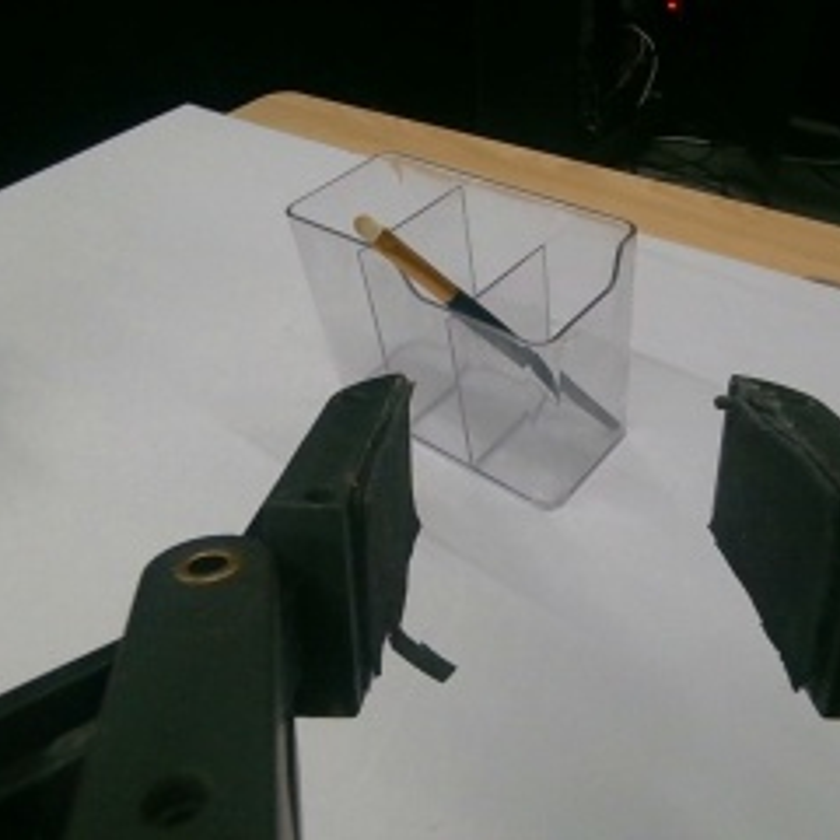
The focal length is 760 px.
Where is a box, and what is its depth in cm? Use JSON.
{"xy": [519, 379], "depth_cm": 26.4}
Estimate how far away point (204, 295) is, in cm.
44.1
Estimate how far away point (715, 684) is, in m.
0.25
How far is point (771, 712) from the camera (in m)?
0.24
